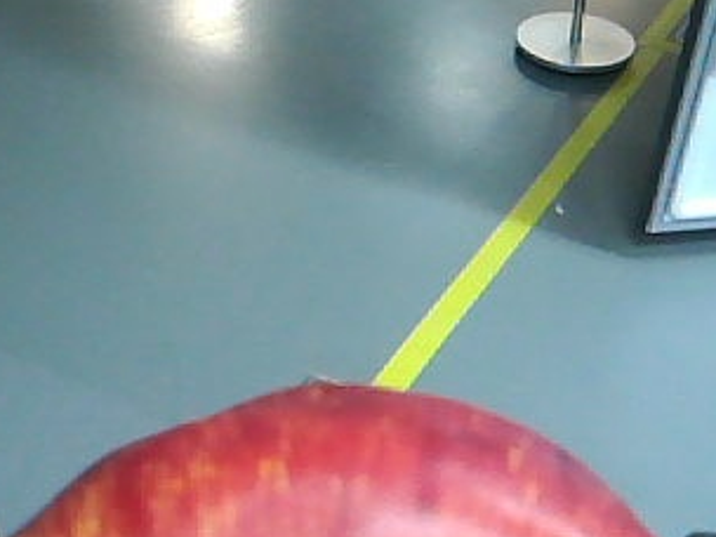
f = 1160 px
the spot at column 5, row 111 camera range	244.3 centimeters.
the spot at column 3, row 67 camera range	260.1 centimeters.
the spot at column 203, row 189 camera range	223.5 centimeters.
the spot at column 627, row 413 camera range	178.2 centimeters.
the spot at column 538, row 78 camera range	265.5 centimeters.
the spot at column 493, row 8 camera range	294.3 centimeters.
